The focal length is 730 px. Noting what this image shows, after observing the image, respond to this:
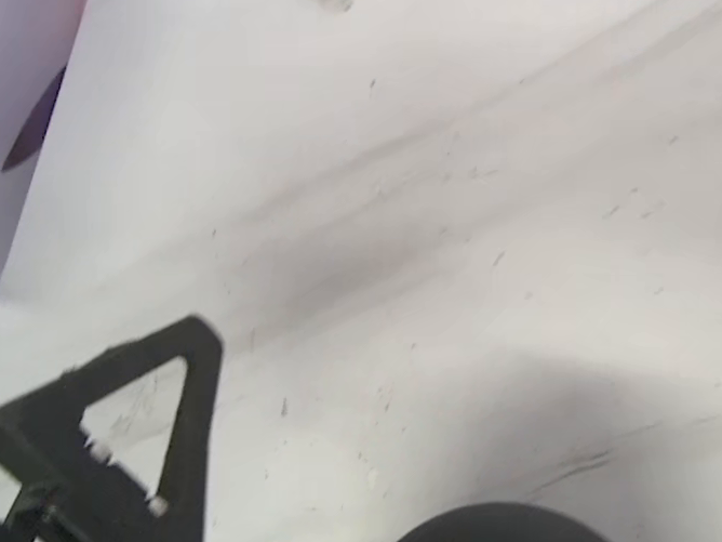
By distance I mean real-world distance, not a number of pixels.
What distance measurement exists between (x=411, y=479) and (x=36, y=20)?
0.49m

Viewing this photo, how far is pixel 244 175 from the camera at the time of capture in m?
0.46

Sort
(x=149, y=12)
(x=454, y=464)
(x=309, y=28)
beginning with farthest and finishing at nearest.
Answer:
(x=149, y=12), (x=309, y=28), (x=454, y=464)

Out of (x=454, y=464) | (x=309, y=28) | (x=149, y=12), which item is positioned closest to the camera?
(x=454, y=464)

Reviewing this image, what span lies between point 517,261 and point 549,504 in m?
0.10

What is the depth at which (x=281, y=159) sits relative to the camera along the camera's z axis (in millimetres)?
442

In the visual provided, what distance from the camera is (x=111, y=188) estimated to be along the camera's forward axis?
1.712 ft

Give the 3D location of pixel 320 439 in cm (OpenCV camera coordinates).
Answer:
(-1.9, 8.0, 37.7)

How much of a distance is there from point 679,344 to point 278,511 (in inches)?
8.35

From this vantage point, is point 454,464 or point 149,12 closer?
point 454,464

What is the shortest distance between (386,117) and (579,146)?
115mm

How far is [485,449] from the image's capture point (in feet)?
1.07

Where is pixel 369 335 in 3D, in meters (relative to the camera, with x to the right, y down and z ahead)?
(0.006, 0.031, 0.377)

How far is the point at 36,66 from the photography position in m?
0.62

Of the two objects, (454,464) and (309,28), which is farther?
(309,28)

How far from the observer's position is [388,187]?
0.39 metres

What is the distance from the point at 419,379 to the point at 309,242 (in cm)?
10.4

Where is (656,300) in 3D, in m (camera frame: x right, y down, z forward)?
(0.128, 0.011, 0.302)

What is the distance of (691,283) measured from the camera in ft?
0.97

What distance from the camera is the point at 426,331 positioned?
360 mm

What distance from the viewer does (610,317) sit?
311mm

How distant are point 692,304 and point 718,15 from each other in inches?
5.00
